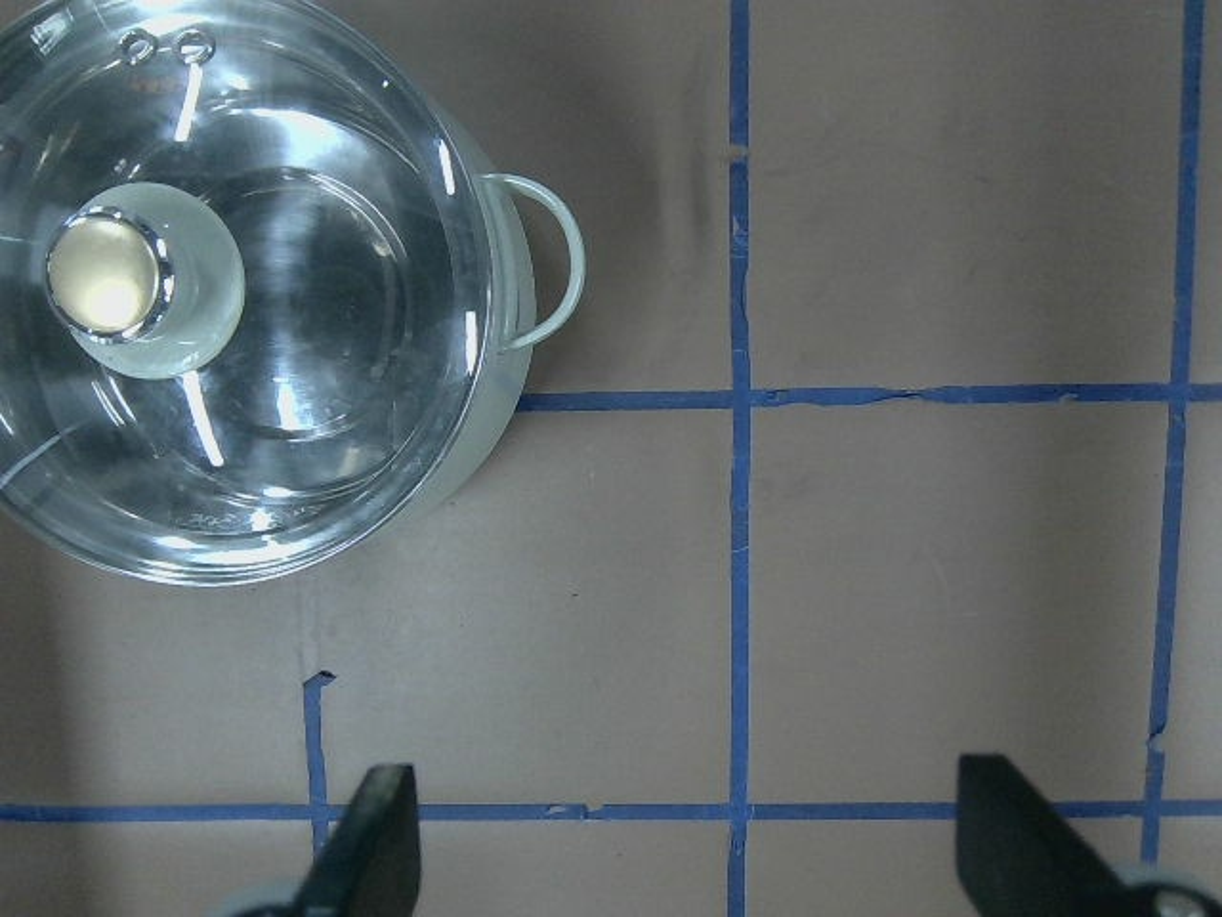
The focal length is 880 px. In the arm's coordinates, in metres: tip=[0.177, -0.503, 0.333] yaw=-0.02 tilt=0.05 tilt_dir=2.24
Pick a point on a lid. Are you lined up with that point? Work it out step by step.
Lid: pixel (327, 365)
Where the gripper would land: (659, 532)
Offset right in the picture ≈ -0.143 m
Offset up in the picture ≈ 0.088 m
Picture right, in the arm's axes = (cos(yaw), sin(yaw)) = (cos(-0.02), sin(-0.02)) = (1.000, -0.020)
Picture up, in the arm's axes = (-sin(yaw), cos(yaw)) = (0.020, 1.000)
Move = offset right · picture right + offset up · picture up = -0.143 · (1.000, -0.020) + 0.088 · (0.020, 1.000) = (-0.141, 0.091) m
Goal = tip + move = (0.177, -0.503) + (-0.141, 0.091) = (0.036, -0.412) m
Distance to move = √((-0.141)² + 0.091²) = 0.168 m
Lined up (within 0.02 m)? 0.168 ≥ 0.02, so no
